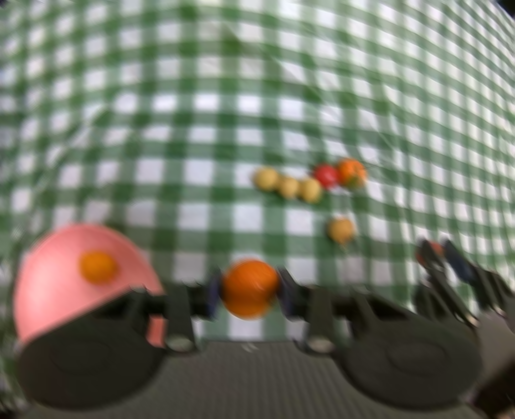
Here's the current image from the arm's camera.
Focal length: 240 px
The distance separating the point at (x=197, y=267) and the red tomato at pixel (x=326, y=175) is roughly 17.1 cm.
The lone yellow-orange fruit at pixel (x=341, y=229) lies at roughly 24.0 cm from the camera.
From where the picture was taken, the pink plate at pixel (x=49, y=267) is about 18.5 cm away.
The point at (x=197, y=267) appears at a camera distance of 22.5 cm.
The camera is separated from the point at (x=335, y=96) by 30.4 cm.
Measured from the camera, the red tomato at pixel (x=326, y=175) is 26.1 cm away.
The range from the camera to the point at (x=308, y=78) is 29.4 cm.
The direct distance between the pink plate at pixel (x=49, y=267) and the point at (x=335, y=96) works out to 43.0 cm.
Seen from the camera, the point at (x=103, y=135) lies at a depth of 25.6 cm.
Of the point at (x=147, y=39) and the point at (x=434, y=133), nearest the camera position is the point at (x=147, y=39).
